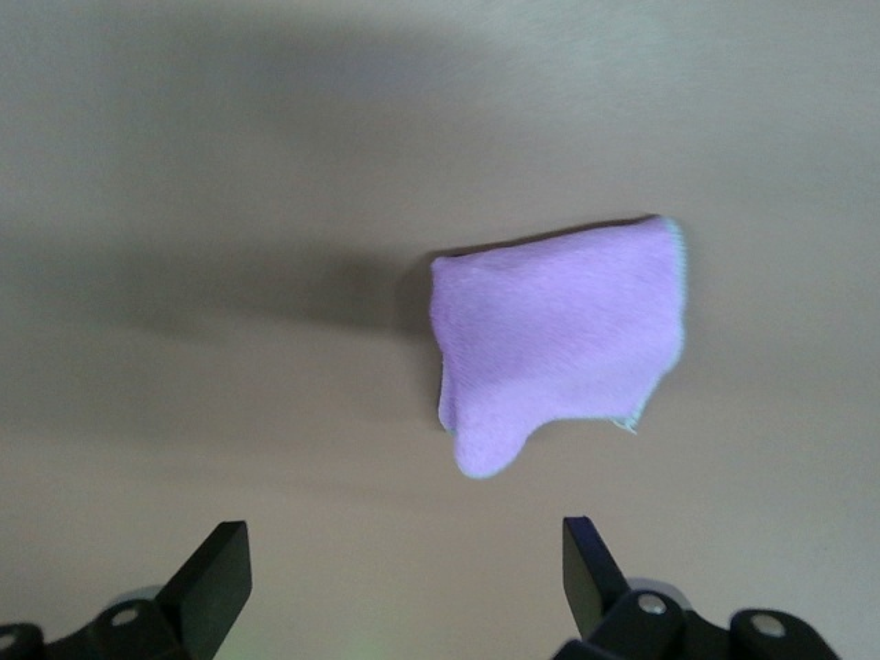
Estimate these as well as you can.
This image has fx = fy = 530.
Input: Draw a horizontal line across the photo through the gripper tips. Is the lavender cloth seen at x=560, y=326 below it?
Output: no
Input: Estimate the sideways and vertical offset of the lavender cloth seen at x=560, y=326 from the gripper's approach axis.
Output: right by 6.5 centimetres / up by 5.3 centimetres
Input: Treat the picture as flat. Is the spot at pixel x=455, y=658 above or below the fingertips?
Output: below
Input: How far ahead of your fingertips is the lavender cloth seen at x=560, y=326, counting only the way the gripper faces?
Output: 8.6 centimetres
